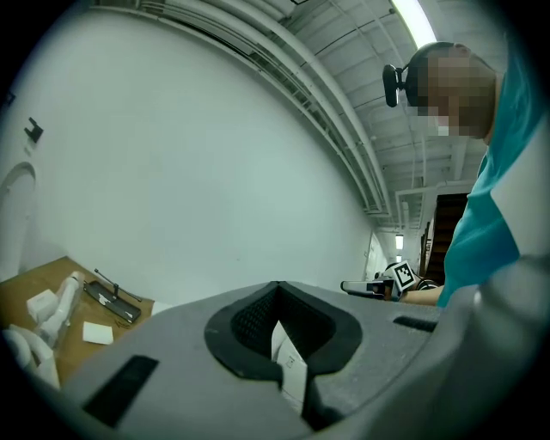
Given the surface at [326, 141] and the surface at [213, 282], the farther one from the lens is the surface at [326, 141].
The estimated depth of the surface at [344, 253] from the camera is 169.2 cm.
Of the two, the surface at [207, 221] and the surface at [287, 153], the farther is the surface at [287, 153].
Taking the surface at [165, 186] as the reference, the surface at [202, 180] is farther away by 12.3 cm.
